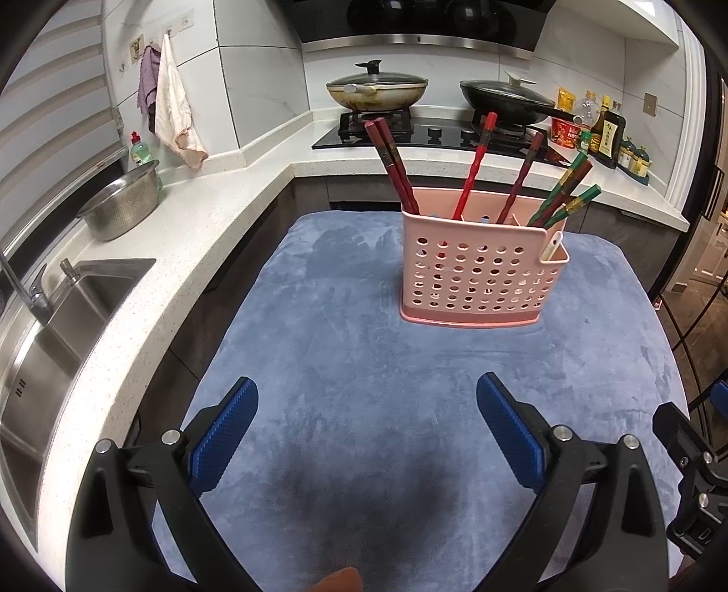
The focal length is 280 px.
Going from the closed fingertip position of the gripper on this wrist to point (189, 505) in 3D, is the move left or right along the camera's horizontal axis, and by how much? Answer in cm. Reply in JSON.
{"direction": "left", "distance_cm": 3.7}

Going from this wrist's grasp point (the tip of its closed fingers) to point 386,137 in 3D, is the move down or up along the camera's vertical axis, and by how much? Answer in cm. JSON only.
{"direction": "up", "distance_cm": 15.8}

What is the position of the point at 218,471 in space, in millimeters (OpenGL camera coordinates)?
(-45, -54, -65)

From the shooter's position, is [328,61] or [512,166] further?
[328,61]

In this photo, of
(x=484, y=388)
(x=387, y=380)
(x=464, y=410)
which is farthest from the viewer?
(x=387, y=380)

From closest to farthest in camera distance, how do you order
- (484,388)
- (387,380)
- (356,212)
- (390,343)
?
1. (484,388)
2. (387,380)
3. (390,343)
4. (356,212)

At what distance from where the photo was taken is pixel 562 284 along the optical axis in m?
0.352

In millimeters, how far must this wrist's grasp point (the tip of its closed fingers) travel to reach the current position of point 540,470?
91

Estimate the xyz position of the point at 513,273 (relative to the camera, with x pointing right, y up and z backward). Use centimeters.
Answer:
(15.1, 2.3, -25.5)

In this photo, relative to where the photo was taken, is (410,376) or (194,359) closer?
(410,376)

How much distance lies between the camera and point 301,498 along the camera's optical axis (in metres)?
0.202

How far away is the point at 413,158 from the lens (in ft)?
1.895

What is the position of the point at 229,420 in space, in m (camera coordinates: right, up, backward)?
(-0.045, -0.041, -0.079)

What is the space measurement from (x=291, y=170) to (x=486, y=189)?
47.4 centimetres

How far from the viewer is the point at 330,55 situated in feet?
2.658

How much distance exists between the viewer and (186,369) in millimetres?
350

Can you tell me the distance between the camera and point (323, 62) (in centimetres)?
83.5

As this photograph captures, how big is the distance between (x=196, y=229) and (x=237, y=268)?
0.355ft

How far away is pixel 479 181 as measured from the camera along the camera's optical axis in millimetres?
582

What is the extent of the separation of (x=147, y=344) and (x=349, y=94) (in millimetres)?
767

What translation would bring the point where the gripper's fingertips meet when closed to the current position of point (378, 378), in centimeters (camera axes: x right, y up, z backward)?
(1.4, -5.3, -15.6)

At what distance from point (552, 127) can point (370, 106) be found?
2.374 ft

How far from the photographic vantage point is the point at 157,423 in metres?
0.271

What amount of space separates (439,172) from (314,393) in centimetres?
53.6

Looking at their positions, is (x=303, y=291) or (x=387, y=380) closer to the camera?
(x=387, y=380)

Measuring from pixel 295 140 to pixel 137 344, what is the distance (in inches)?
30.36

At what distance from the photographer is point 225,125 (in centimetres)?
55.5
